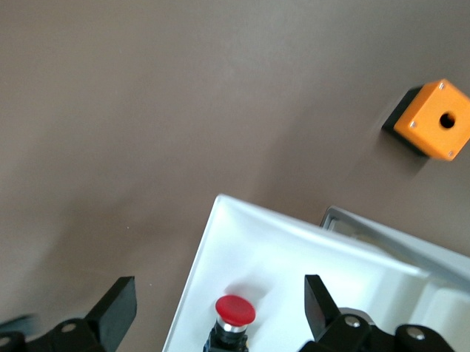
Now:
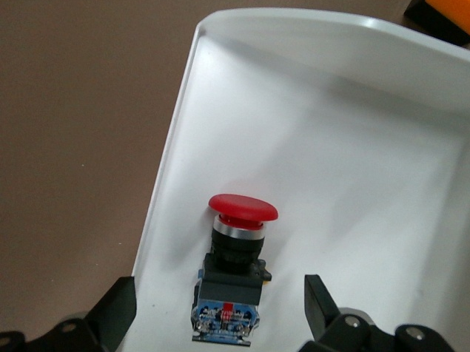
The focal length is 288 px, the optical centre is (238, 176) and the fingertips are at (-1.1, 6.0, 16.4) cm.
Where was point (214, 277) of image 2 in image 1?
[215, 350]
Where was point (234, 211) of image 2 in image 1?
[228, 315]
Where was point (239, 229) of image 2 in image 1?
[230, 325]
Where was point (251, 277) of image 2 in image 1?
[236, 350]
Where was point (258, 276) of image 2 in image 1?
[241, 349]
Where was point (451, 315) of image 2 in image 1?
out of view
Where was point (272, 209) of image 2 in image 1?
[252, 314]
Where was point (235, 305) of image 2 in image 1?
out of view
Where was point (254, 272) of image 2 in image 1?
[239, 347]
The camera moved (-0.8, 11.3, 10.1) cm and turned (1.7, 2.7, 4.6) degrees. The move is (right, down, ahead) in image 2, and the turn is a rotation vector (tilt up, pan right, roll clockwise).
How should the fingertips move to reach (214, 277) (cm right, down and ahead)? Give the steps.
In image 1: (215, 350)
Lens distortion: small
Corrected for the turn = (215, 350) rotated by (-1.7, -2.7, -4.6) degrees = (215, 364)
Disparity in y = 364 − 277 = 87 px
Pixels from centre = 364 − 176 = 188 px
Depth = (focal length × move down − pixels from centre × move ahead) ÷ disparity = (288 × 11.3 − 188 × 10.1) ÷ 87 = (3254.4 − 1898.8) ÷ 87 = 1355.6 ÷ 87 = 15.6 cm
Right of the camera = (x − centre x) × depth ÷ focal length = (214 − 238) × 15.6 ÷ 288 = -1.3 cm
Down from the camera = (y − centre y) × depth ÷ focal length = (277 − 176) × 15.6 ÷ 288 = 5.5 cm
Offset = (right, down, depth) − fingertips = (-1.3, 5.5, 15.6) − (-1.1, 6.0, 16.4) = (-0.2, -0.5, -0.8) cm
Between the fingers? yes
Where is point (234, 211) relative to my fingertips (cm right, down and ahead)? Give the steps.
In image 1: (228, 315)
Lens distortion: small
Corrected for the turn = (228, 315) rotated by (-1.7, -2.7, -4.6) degrees = (226, 327)
Disparity in y = 327 − 211 = 116 px
Pixels from centre = 327 − 176 = 151 px
Depth = (focal length × move down − pixels from centre × move ahead) ÷ disparity = (288 × 11.3 − 151 × 10.1) ÷ 116 = (3254.4 − 1525.1) ÷ 116 = 1729.3 ÷ 116 = 14.9 cm
Right of the camera = (x − centre x) × depth ÷ focal length = (234 − 238) × 14.9 ÷ 288 = -0.2 cm
Down from the camera = (y − centre y) × depth ÷ focal length = (211 − 176) × 14.9 ÷ 288 = 1.8 cm
Offset = (right, down, depth) − fingertips = (-0.2, 1.8, 14.9) − (-1.1, 6.0, 16.4) = (0.9, -4.2, -1.5) cm
Between the fingers? no
